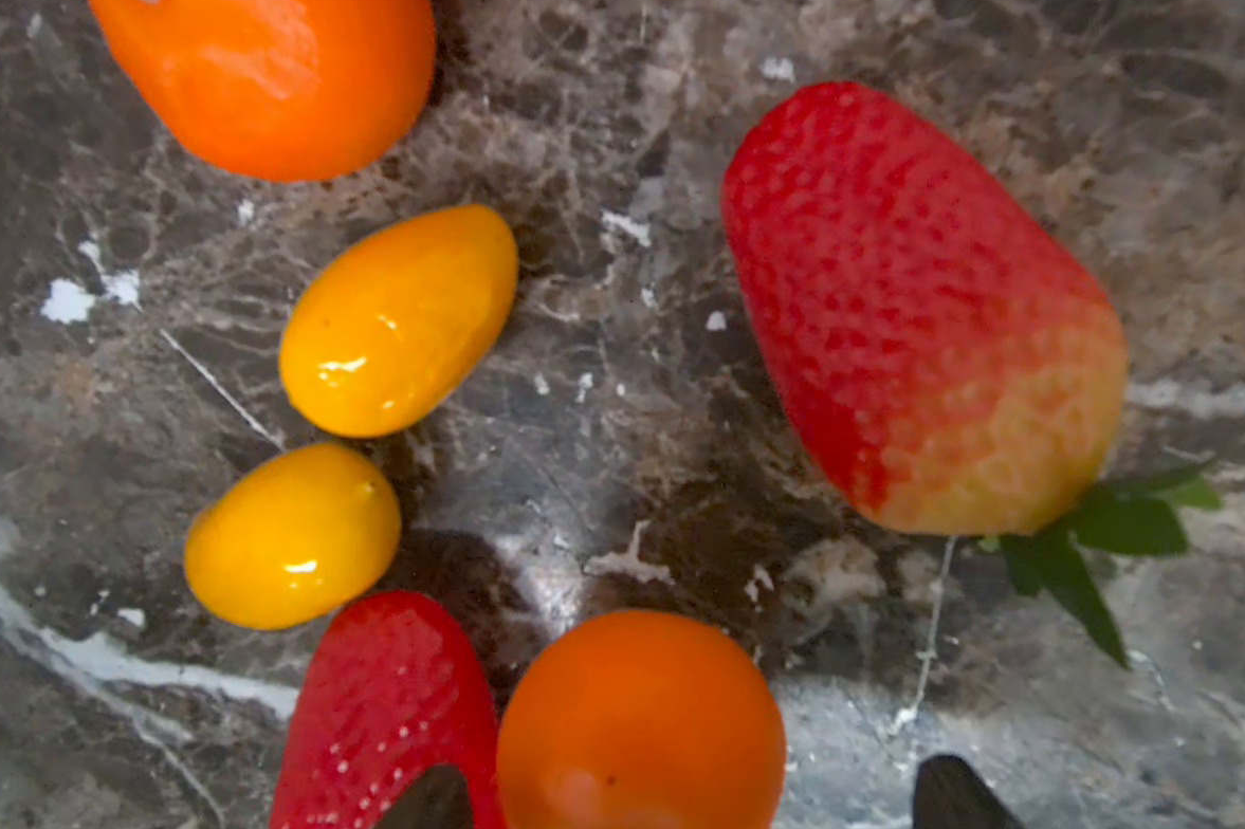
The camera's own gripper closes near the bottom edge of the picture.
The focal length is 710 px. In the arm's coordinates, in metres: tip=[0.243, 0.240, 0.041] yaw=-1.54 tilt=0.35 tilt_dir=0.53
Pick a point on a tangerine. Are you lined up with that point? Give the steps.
Tangerine: at (639, 754)
Spot straight below the gripper: (688, 796)
Offset right in the picture ≈ -0.006 m
Offset up in the picture ≈ 0.005 m
Picture right, in the arm's axes = (cos(yaw), sin(yaw)) = (cos(-1.54), sin(-1.54)) = (0.031, -1.000)
Picture up, in the arm's axes = (-sin(yaw), cos(yaw)) = (1.000, 0.031)
Move = offset right × picture right + offset up × picture up = -0.006 × (0.031, -1.000) + 0.005 × (1.000, 0.031) = (0.005, 0.006) m
Target = tip + move = (0.243, 0.240) + (0.005, 0.006) = (0.248, 0.246) m
Length of the move = √(0.005² + 0.006²) = 0.008 m
Lined up (within 0.02 m)? 0.008 < 0.02, so yes
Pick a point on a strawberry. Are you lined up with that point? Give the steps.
Strawberry: at (385, 754)
Spot straight below the gripper: (688, 796)
Offset right in the picture ≈ -0.048 m
Offset up in the picture ≈ -0.004 m
Picture right, in the arm's axes = (cos(yaw), sin(yaw)) = (cos(-1.54), sin(-1.54)) = (0.031, -1.000)
Picture up, in the arm's axes = (-sin(yaw), cos(yaw)) = (1.000, 0.031)
Move = offset right × picture right + offset up × picture up = -0.048 × (0.031, -1.000) + (-0.004) × (1.000, 0.031) = (-0.005, 0.048) m
Target = tip + move = (0.243, 0.240) + (-0.005, 0.048) = (0.238, 0.288) m
Length of the move = √((-0.005)² + 0.048²) = 0.048 m
Lined up (within 0.02 m)? 0.048 ≥ 0.02, so no
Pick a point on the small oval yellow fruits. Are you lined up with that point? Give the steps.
Small oval yellow fruits: at (396, 320)
Spot straight below the gripper: (688, 796)
Offset right in the picture ≈ -0.041 m
Offset up in the picture ≈ 0.058 m
Picture right, in the arm's axes = (cos(yaw), sin(yaw)) = (cos(-1.54), sin(-1.54)) = (0.031, -1.000)
Picture up, in the arm's axes = (-sin(yaw), cos(yaw)) = (1.000, 0.031)
Move = offset right × picture right + offset up × picture up = -0.041 × (0.031, -1.000) + 0.058 × (1.000, 0.031) = (0.057, 0.043) m
Target = tip + move = (0.243, 0.240) + (0.057, 0.043) = (0.300, 0.283) m
Length of the move = √(0.057² + 0.043²) = 0.071 m
Lined up (within 0.02 m)? 0.071 ≥ 0.02, so no
